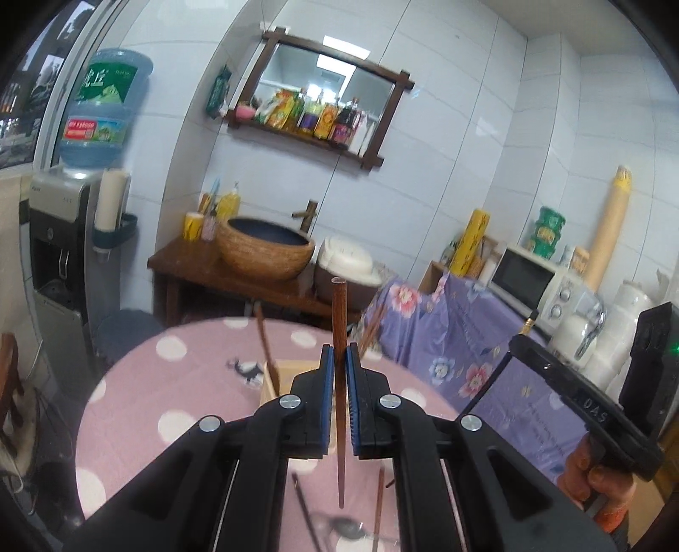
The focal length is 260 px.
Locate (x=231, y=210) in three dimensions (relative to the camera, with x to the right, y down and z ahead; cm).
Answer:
(-48.3, -33.3, 105.6)

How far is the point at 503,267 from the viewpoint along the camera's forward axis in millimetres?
1022

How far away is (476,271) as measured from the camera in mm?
1194

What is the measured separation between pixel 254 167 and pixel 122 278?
753 mm

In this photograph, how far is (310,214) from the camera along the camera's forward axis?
44.11 inches

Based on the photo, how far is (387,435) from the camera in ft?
0.225

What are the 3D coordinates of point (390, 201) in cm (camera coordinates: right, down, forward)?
(25.4, -42.2, 124.5)

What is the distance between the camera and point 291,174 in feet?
3.642

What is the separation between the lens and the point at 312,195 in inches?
46.00

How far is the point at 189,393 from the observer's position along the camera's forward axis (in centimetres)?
36.7

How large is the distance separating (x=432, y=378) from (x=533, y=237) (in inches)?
30.92

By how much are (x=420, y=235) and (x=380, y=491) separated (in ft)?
4.116

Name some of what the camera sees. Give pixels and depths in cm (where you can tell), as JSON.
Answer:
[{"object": "woven basin", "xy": [265, 251], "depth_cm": 80.6}, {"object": "purple floral cloth", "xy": [458, 339], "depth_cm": 103.0}, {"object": "water dispenser", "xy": [63, 237]}, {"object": "microwave", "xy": [534, 284], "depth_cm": 83.4}, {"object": "cream utensil basket", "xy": [281, 375], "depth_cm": 32.6}, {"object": "brown wooden chopstick", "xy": [339, 314], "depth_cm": 11.5}]

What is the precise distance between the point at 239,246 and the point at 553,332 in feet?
3.726

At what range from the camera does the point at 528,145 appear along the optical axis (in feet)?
3.295

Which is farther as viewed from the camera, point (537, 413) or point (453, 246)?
point (453, 246)

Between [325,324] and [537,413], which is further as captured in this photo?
[325,324]

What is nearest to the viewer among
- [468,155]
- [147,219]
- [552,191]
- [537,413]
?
[537,413]
